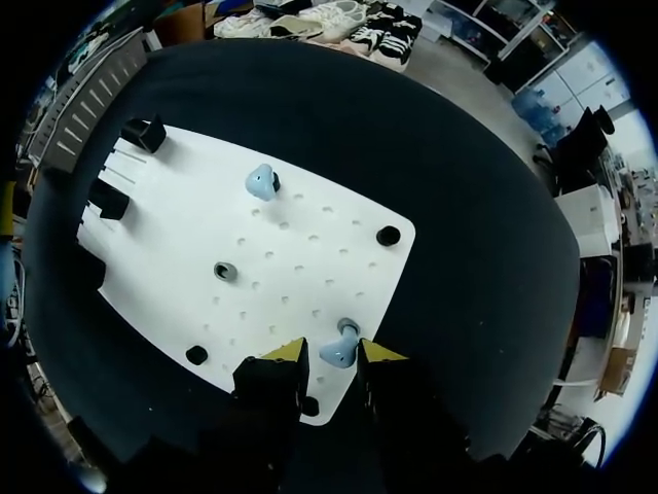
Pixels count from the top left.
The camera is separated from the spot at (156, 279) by 0.114 meters.
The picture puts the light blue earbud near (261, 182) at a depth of 0.096 meters.
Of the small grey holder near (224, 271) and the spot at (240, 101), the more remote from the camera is the spot at (240, 101).
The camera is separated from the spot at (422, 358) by 0.142 meters.
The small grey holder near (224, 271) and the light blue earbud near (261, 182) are 0.058 meters apart.
